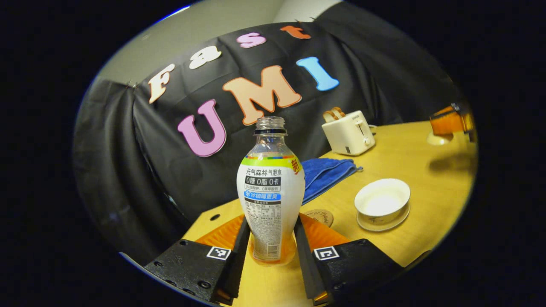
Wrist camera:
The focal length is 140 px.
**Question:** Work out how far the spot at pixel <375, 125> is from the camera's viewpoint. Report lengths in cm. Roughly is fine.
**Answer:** roughly 69 centimetres

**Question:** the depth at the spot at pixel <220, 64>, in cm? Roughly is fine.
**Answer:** roughly 59 centimetres

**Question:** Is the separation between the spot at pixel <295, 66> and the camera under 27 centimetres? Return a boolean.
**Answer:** false

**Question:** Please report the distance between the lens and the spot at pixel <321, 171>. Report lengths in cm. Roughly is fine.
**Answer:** roughly 35 centimetres

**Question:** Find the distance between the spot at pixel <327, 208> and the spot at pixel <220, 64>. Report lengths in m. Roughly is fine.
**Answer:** roughly 0.93 metres

